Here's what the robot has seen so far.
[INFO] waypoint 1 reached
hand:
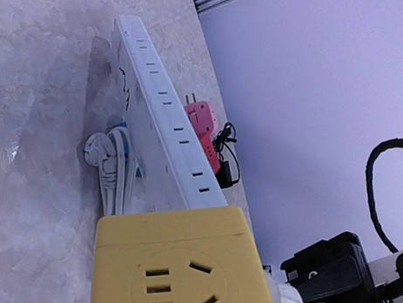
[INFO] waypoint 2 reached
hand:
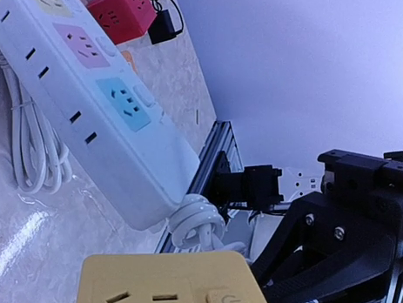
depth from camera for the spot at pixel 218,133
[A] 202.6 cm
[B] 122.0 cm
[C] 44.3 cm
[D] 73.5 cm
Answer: [D] 73.5 cm
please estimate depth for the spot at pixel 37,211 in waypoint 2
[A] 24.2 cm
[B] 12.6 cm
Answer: [A] 24.2 cm
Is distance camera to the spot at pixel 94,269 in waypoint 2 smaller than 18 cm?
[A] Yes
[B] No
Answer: [A] Yes
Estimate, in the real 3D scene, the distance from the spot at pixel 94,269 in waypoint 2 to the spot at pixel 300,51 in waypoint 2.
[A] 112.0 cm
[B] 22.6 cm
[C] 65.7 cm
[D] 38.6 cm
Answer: [C] 65.7 cm
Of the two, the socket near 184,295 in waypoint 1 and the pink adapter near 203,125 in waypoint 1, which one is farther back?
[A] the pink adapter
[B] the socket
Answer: [A] the pink adapter
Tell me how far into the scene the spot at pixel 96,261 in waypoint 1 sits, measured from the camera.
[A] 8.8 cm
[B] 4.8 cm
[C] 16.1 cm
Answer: [A] 8.8 cm
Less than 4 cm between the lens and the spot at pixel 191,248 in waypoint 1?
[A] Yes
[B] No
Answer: [B] No
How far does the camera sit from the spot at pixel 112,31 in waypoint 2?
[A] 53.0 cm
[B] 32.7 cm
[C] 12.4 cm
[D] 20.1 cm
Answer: [B] 32.7 cm
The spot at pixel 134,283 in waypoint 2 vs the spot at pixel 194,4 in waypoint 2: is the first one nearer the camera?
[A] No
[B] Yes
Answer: [B] Yes
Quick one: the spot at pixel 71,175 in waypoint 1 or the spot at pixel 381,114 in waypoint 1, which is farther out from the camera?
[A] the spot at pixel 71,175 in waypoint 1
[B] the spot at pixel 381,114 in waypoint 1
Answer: [B] the spot at pixel 381,114 in waypoint 1
